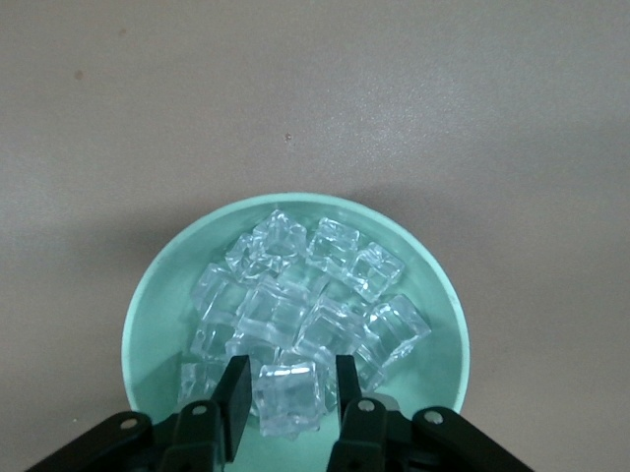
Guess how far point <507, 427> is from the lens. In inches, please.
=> Approx. 8 inches.
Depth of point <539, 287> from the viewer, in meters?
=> Approx. 0.19 meters.
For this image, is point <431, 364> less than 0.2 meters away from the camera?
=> Yes.
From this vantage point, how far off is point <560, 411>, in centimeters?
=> Approx. 20 centimeters.
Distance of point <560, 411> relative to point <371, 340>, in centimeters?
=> Approx. 12 centimeters.
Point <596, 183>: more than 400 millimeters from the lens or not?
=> No.
